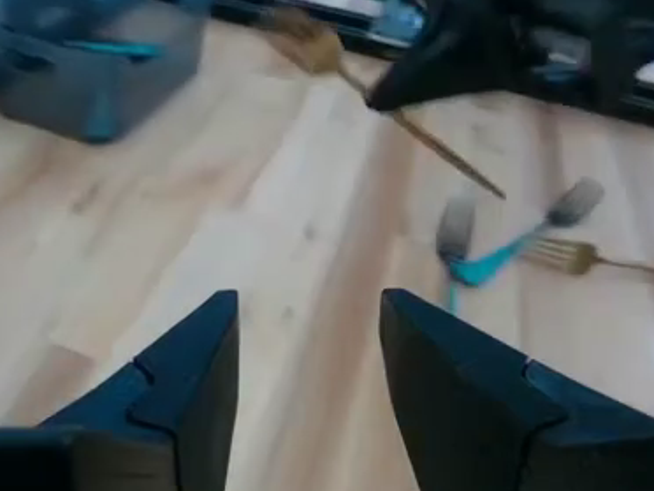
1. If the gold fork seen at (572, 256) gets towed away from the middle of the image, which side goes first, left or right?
right
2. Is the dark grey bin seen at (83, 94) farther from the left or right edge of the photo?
right
